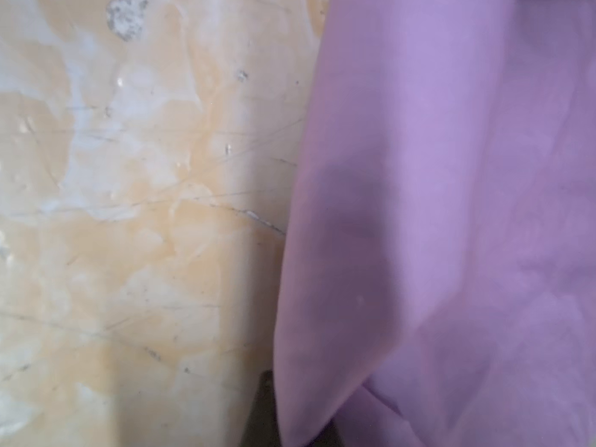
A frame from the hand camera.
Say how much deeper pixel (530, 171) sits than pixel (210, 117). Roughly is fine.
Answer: 70 mm more distance.
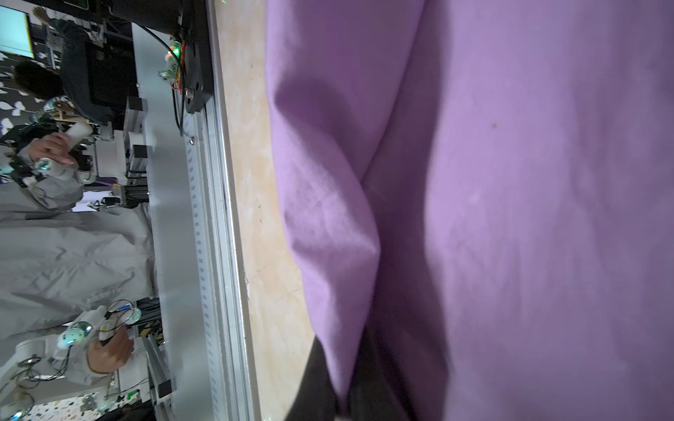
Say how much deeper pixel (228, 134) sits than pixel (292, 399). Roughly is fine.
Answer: 51 mm more distance.
